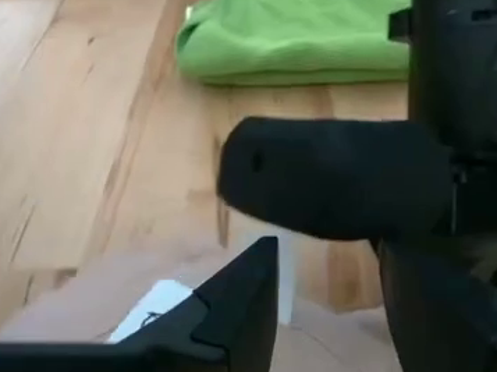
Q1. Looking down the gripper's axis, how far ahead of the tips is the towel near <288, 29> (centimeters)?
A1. about 25.7 cm

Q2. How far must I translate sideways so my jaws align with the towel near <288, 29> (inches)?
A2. left: 0.6 in

